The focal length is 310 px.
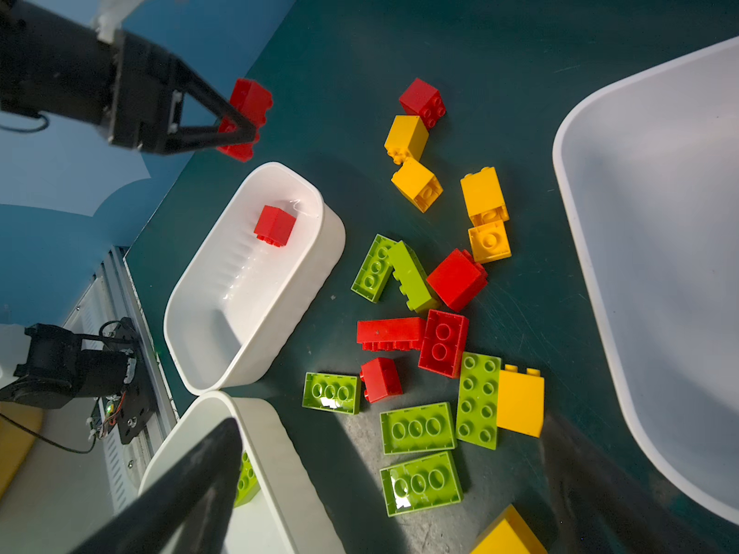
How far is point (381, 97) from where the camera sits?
40.8 cm

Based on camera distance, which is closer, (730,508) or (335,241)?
(730,508)

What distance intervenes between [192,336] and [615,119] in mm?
488

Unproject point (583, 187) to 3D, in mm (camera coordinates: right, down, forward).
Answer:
(165, -65, 228)

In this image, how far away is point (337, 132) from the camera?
43.3cm

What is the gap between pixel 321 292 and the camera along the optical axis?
37.5cm

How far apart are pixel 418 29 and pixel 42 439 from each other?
87.4 cm

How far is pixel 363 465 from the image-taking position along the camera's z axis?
0.30m

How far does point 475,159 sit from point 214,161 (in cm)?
49.5

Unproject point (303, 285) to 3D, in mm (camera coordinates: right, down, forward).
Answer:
(-71, 7, 342)

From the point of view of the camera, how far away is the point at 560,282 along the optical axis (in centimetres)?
25.0

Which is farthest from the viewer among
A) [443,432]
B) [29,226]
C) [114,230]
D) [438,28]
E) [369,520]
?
[114,230]

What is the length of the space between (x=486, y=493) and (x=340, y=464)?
5.28 inches

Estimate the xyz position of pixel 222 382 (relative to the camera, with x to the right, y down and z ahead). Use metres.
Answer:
(-0.147, 0.098, 0.327)

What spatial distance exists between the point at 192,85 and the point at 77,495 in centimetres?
61.4

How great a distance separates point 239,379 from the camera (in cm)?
34.9

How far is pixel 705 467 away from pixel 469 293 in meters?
0.17

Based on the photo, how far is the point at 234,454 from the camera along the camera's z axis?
91 millimetres

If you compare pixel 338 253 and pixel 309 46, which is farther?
pixel 309 46

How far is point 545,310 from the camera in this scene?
0.824 ft

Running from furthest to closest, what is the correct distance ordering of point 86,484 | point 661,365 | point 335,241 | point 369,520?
point 86,484
point 335,241
point 369,520
point 661,365

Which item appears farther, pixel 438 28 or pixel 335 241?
pixel 438 28

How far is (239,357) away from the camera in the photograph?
1.059 feet
